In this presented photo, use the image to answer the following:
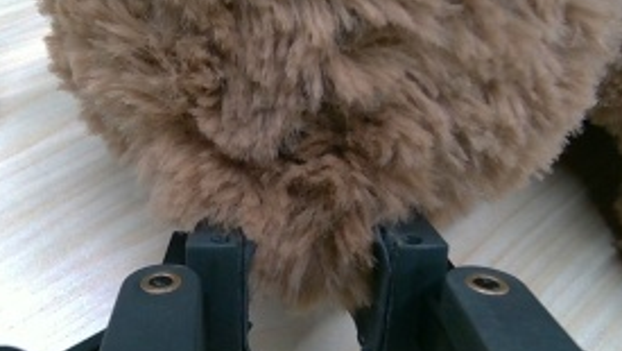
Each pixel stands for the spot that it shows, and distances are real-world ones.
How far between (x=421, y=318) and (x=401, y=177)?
0.073 ft

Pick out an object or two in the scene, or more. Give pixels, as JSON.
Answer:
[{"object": "shaggy brown teddy", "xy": [320, 82]}]

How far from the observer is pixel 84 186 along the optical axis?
0.15 m

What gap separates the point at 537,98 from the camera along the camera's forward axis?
0.09 meters

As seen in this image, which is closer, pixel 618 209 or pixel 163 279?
pixel 163 279

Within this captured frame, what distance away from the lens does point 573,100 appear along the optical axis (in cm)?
9.1

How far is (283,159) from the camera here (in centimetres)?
7.7

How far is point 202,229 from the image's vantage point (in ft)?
0.25

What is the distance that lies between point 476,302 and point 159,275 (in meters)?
0.04

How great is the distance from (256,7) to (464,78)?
37 millimetres

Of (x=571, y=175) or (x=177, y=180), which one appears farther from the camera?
(x=571, y=175)

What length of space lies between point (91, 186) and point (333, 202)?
0.11 metres

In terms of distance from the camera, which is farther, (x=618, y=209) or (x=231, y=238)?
(x=618, y=209)

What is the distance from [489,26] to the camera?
0.270 ft

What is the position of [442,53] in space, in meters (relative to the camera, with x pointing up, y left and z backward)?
(0.020, -0.021, -0.083)

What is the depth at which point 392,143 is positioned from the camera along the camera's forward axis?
7.5 centimetres

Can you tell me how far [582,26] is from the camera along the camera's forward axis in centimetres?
8.7

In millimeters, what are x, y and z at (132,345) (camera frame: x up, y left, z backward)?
(-20, 21, -55)
